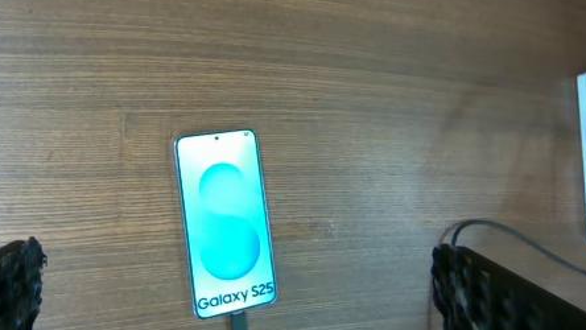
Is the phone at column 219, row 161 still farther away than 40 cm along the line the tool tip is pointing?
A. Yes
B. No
B. No
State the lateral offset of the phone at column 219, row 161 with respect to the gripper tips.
2.0 cm to the left
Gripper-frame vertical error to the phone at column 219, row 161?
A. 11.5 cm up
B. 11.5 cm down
B. 11.5 cm down
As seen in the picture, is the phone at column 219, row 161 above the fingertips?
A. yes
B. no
A. yes
